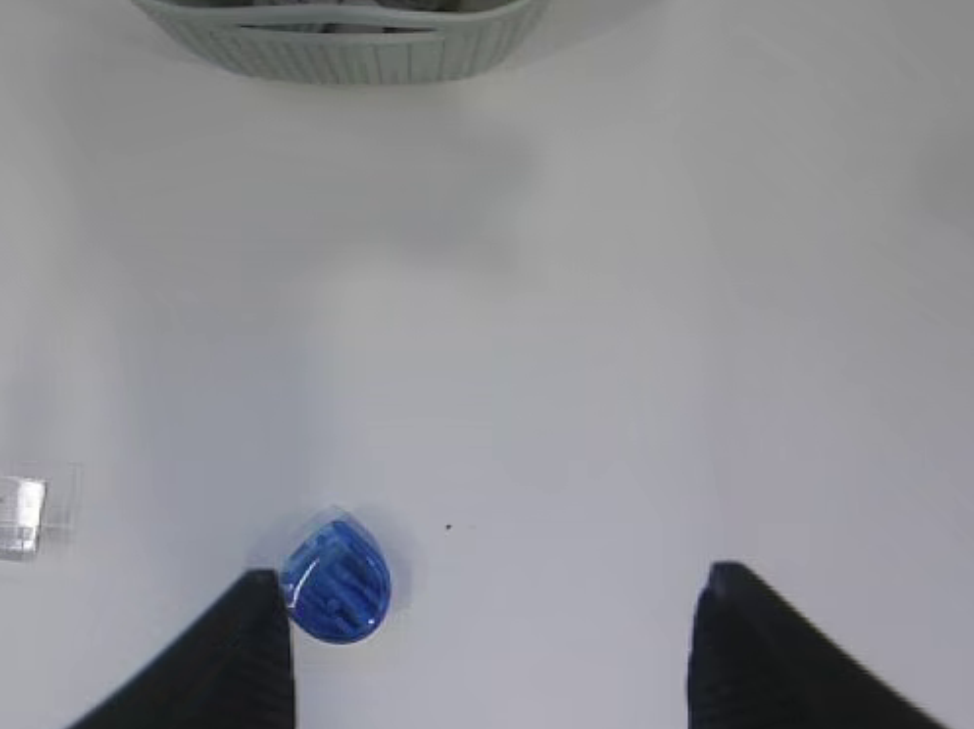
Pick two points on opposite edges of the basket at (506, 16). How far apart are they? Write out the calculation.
Physical span ≈ 11.6 cm
Edges: (157, 21), (535, 21)
Span in the image = 535 - 157 = 378 px
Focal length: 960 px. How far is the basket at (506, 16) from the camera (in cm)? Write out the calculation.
Distance = focal length · physical span / span in the image = 960 · 11.6 / 378 = 29.5 cm
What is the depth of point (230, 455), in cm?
36.4
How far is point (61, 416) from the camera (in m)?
0.36
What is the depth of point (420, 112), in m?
0.37
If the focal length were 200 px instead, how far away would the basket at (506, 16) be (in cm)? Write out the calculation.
Distance = focal length · physical span / span in the image = 200 · 11.6 / 378 = 6.1 cm
